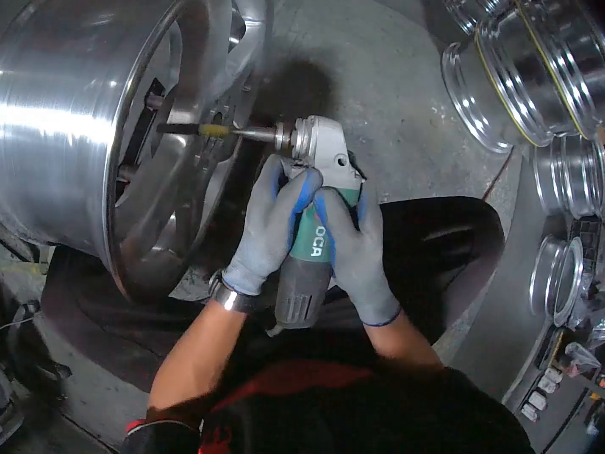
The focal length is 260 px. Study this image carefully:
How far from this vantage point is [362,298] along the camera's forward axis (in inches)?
11.54

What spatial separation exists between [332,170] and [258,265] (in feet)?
0.413

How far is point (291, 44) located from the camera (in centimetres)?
67.0

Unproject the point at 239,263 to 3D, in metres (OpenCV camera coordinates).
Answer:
(-0.069, 0.041, 0.282)

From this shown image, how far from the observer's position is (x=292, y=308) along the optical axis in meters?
0.313

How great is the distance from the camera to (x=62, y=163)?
0.146 m

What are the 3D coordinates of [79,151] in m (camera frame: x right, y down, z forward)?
(-0.169, -0.061, 0.140)

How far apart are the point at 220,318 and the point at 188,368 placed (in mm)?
80

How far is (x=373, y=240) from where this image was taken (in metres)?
0.277

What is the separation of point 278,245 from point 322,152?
4.00 inches

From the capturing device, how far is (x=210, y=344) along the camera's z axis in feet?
0.869

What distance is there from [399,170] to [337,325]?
54.9 cm

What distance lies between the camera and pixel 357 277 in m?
0.278

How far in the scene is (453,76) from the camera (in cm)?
72.5

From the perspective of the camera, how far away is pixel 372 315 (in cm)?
29.5

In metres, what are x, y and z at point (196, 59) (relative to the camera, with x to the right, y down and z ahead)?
(-0.096, -0.165, 0.199)
